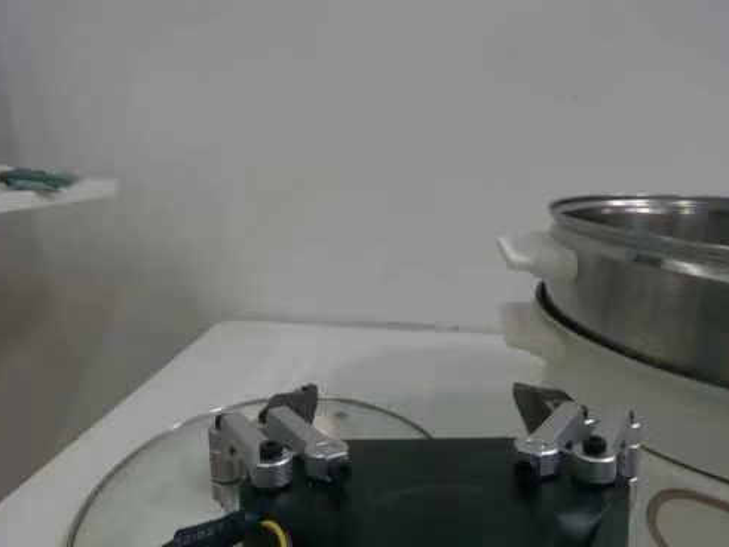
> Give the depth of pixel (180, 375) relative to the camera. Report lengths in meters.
0.566
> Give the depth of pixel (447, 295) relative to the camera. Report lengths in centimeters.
69.8
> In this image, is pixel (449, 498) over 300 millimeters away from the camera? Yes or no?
no
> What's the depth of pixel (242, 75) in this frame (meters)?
0.660
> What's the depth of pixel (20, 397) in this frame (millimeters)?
854
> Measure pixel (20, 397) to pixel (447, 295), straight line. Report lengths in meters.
0.744
